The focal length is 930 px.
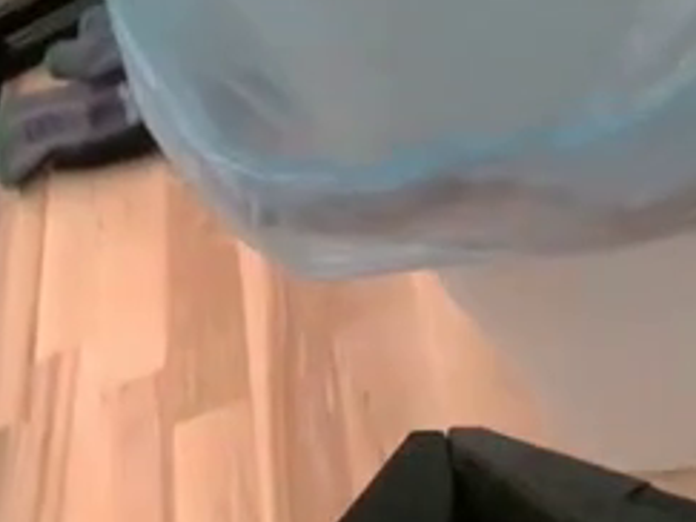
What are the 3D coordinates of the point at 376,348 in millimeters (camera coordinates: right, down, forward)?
(13, 40, 421)

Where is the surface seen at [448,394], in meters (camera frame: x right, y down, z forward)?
(0.043, 0.057, 0.392)

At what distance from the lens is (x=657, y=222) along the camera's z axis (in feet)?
0.551

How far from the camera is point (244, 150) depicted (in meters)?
0.172

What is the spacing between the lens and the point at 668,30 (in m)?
0.147

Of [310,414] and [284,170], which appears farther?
[310,414]

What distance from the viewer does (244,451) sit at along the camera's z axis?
0.419m

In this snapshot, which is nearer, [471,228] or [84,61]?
[471,228]

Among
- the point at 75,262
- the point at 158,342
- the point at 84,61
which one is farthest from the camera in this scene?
the point at 84,61

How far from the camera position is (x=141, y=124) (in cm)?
57.4

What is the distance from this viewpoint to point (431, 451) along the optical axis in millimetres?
97

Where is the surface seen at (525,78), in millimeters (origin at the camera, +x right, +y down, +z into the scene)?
(29, -29, 152)

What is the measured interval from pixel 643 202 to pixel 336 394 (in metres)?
0.268

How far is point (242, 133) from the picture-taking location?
0.556 feet

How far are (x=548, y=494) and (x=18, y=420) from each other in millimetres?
462

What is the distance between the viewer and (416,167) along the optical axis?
0.163m

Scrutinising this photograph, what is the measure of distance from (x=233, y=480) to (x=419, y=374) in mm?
97

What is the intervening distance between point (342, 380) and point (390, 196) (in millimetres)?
261

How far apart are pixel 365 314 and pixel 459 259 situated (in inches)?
10.08

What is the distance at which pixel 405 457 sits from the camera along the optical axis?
0.096 metres

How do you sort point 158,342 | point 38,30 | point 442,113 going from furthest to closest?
point 38,30, point 158,342, point 442,113

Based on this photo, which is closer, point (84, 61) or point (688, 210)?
point (688, 210)

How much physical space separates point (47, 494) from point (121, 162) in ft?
0.718
